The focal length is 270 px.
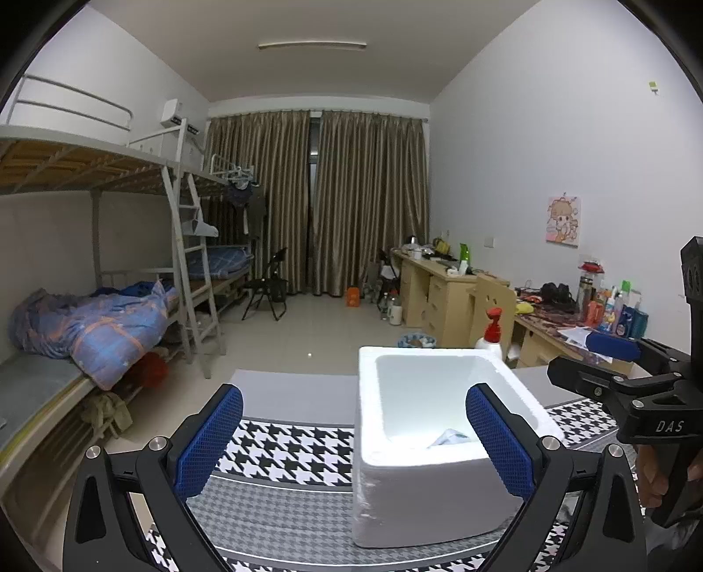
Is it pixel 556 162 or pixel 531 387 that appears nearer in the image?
pixel 531 387

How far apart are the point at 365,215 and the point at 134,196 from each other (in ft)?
9.618

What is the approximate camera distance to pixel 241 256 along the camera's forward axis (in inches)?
127.31

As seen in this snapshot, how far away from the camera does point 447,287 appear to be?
180.7 cm

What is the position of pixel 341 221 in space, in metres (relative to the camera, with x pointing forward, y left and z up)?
(3.562, 0.168, 1.164)

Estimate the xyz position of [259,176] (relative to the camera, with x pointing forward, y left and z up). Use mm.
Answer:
(3300, 1315, 1815)

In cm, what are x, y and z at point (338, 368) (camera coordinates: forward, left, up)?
(198.1, 11.8, -45.4)

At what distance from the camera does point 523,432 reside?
0.071 metres

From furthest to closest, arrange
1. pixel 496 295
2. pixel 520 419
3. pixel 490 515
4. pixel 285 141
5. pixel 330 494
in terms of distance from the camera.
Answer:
1. pixel 285 141
2. pixel 496 295
3. pixel 330 494
4. pixel 490 515
5. pixel 520 419

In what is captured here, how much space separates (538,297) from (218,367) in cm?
217.8

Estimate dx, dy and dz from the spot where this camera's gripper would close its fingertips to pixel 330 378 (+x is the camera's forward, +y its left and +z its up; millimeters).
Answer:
(400, 47, -108)

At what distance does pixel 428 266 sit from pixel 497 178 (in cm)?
102.0

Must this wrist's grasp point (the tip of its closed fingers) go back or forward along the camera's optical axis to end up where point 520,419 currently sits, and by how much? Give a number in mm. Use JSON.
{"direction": "back", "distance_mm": 53}

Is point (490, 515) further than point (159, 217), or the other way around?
point (159, 217)

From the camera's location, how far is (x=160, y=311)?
1177mm

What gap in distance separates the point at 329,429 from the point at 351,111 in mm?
4030

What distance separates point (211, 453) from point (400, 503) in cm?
15.8

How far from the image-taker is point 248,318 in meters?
2.822

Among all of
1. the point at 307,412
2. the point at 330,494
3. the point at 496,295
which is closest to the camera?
the point at 330,494

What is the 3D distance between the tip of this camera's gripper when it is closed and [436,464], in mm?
90

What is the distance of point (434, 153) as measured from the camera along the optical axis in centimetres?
323.3

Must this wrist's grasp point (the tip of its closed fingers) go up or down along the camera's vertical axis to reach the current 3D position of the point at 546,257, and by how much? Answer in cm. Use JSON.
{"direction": "up", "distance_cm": 35.7}

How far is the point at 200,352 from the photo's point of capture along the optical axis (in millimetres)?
1603

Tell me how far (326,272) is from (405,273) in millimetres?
1321

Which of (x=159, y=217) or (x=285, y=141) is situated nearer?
(x=159, y=217)

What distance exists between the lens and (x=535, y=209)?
1.480 m

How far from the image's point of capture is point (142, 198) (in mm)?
2037
